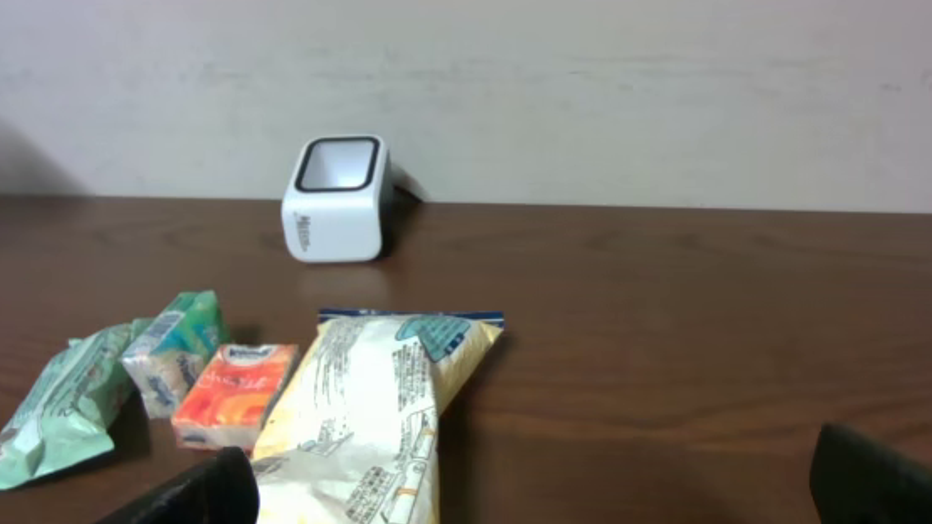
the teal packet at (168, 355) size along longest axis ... 70 mm.
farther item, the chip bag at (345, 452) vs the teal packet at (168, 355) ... The teal packet.
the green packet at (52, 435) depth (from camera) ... 291 mm.
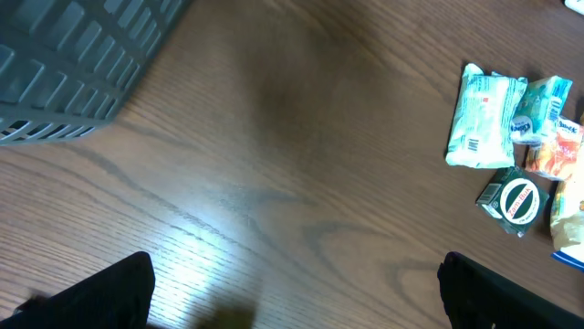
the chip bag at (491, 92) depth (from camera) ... 341 mm.
